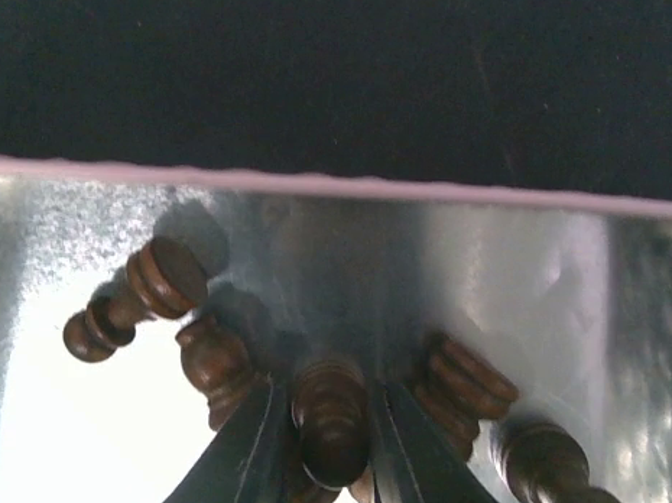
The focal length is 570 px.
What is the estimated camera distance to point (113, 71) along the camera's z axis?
11.3cm

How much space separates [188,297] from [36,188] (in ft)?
0.14

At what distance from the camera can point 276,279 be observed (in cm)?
11.7

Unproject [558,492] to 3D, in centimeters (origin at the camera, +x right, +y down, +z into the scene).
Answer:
(3.9, 4.2, 10.3)

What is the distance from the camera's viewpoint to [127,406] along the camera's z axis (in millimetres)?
118

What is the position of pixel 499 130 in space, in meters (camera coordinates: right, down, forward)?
(0.034, -0.025, 0.118)

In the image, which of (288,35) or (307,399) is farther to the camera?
(288,35)

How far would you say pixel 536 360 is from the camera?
0.398 ft

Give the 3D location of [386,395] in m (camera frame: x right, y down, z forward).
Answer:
(0.007, 0.021, 0.085)

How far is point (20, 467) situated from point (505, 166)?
0.12 m

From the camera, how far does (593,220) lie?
0.12 metres

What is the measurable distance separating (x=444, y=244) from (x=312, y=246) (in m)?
0.03

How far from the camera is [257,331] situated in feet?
0.39

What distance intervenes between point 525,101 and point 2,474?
13.5cm

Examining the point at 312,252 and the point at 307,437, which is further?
the point at 312,252

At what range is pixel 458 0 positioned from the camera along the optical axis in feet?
0.38

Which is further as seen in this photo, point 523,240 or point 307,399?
point 523,240

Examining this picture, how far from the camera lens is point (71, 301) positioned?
0.12 m

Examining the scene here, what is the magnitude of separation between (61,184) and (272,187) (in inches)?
1.70

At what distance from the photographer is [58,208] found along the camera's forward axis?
0.370 ft

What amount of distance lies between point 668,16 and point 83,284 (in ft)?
0.44
